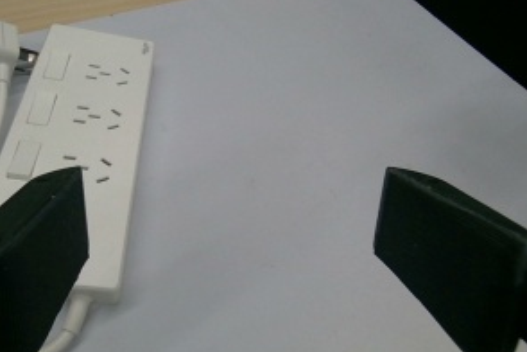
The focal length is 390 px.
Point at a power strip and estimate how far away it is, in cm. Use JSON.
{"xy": [81, 114], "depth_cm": 27.2}
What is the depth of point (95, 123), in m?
0.270
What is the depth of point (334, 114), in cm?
36.2
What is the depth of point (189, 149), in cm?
30.4
